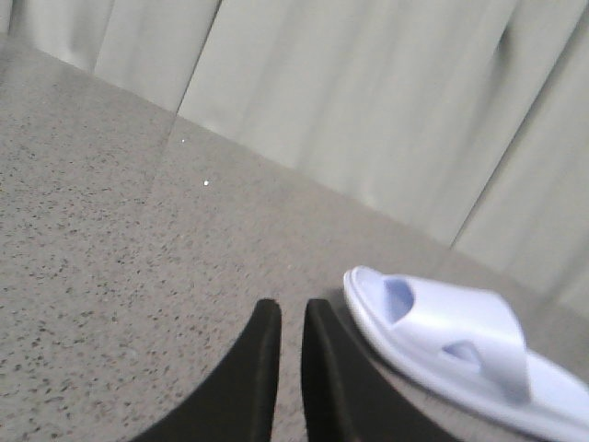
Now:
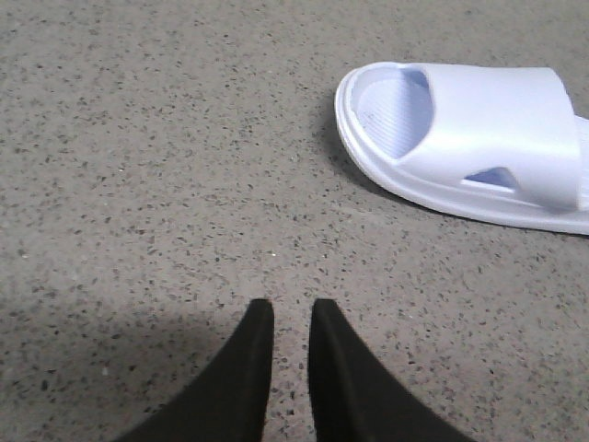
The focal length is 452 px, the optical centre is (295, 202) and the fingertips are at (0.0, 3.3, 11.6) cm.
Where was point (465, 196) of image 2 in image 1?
[442, 369]
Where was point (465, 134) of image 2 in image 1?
[438, 314]
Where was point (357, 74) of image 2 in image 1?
[358, 268]
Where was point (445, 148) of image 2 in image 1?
[425, 324]
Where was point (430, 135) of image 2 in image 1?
[413, 312]
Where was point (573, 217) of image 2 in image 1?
[528, 412]
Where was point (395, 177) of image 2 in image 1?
[389, 340]
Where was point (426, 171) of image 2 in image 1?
[413, 337]
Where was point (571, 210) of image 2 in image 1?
[526, 401]
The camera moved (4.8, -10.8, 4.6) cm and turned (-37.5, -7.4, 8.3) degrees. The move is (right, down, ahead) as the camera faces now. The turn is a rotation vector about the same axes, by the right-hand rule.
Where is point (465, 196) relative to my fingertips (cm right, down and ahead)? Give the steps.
In image 1: (442, 369)
Lens distortion: small
Corrected for the turn = (442, 369) rotated by (37.5, 7.4, -8.3) degrees = (512, 34)
Shift in y = 34 − 196 = -162 px
Pixels from centre = 34 − 202 = -168 px
Depth = (focal length × move down − pixels from centre × move ahead) / shift = (452 × (-10.8) − (-168) × 4.6) / (-162) = (-4881.6 − (-772.8)) / (-162) = -4108.8 / (-162) = 25.4 cm
Right of the camera = (x − centre x) × depth / focal length = (465 − 295) × 25.4 / 452 = 9.6 cm
Down from the camera = (y − centre y) × depth / focal length = (196 − 202) × 25.4 / 452 = -0.3 cm
Offset = (right, down, depth) − fingertips = (9.6, -0.3, 25.4) − (0.0, 3.3, 11.6) = (9.6, -3.6, 13.8) cm
Between the fingers? no
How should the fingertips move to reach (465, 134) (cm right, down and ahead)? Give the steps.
In image 1: (438, 314)
Lens distortion: small
Corrected for the turn = (438, 314) rotated by (37.5, 7.4, -8.3) degrees = (514, -28)
Shift in y = -28 − 134 = -162 px
Pixels from centre = -28 − 202 = -230 px
Depth = (focal length × move down − pixels from centre × move ahead) / shift = (452 × (-10.8) − (-230) × 4.6) / (-162) = (-4881.6 − (-1058)) / (-162) = -3823.6 / (-162) = 23.6 cm
Right of the camera = (x − centre x) × depth / focal length = (465 − 295) × 23.6 / 452 = 8.9 cm
Down from the camera = (y − centre y) × depth / focal length = (134 − 202) × 23.6 / 452 = -3.6 cm
Offset = (right, down, depth) − fingertips = (8.9, -3.6, 23.6) − (0.0, 3.3, 11.6) = (8.9, -6.9, 12.0) cm
Between the fingers? no
